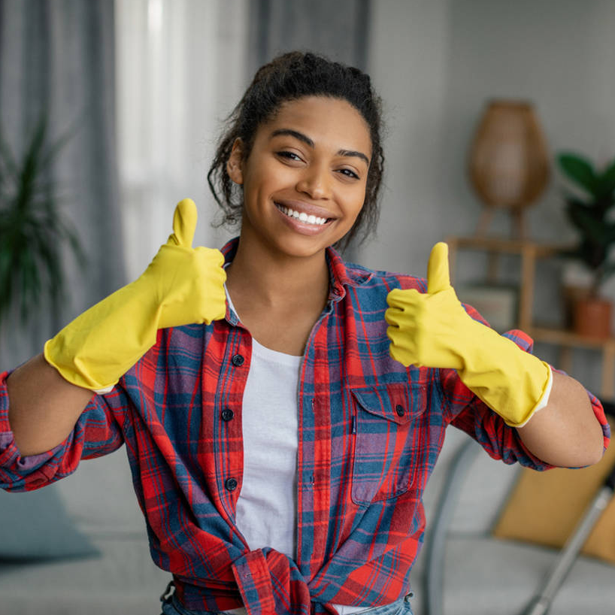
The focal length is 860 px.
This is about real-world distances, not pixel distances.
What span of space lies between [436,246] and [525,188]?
9.42 ft

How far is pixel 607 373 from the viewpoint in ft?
11.1

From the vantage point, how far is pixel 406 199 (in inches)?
170

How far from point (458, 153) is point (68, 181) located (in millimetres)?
1934

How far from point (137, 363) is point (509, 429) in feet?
1.45

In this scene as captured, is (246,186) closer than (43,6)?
Yes

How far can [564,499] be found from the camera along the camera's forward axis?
2332mm

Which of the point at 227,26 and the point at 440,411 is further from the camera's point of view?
the point at 227,26

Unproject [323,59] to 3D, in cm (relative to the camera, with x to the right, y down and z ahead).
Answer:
(2, -33, 115)

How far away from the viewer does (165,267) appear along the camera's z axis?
935 mm

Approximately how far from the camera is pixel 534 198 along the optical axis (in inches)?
148

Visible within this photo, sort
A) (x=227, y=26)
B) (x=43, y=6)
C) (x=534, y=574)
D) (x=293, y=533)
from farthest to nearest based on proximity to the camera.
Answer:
1. (x=227, y=26)
2. (x=43, y=6)
3. (x=534, y=574)
4. (x=293, y=533)

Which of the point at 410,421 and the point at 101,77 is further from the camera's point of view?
the point at 101,77

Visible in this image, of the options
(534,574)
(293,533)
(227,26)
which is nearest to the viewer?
(293,533)

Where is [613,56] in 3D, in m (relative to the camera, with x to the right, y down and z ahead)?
(1.30, -1.06, 3.65)

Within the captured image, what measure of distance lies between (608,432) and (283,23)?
3195 mm

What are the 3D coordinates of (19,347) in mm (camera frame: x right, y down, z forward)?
(-1105, 154, 3285)

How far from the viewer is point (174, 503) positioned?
1022 mm

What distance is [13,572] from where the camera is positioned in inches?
80.2

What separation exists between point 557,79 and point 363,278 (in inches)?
121

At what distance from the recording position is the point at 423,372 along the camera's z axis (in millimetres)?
1072

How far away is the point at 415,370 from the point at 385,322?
73 millimetres

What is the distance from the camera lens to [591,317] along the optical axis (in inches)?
136
